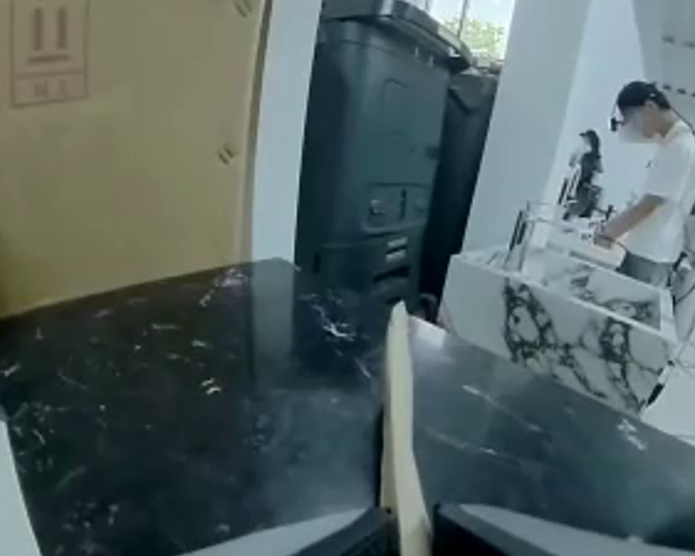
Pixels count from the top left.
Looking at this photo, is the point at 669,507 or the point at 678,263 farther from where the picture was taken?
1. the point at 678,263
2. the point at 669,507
1
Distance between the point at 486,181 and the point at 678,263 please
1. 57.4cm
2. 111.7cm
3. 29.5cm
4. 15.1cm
2
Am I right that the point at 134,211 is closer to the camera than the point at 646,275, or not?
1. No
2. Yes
2
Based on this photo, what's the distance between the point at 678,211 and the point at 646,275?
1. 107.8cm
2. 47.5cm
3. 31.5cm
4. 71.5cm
3
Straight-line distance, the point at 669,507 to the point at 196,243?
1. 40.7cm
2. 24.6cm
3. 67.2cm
1
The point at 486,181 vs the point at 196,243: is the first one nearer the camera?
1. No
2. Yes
1
